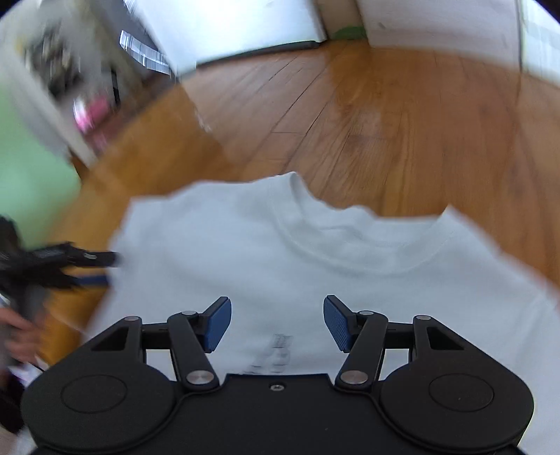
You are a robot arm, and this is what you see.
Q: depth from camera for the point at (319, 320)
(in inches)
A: 8.3 inches
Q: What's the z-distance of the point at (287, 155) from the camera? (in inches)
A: 14.5 inches
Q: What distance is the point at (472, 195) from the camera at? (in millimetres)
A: 225 millimetres
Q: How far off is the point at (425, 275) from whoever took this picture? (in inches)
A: 7.7 inches
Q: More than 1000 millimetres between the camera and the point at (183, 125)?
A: No
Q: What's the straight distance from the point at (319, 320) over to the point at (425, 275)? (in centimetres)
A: 9.9 centimetres
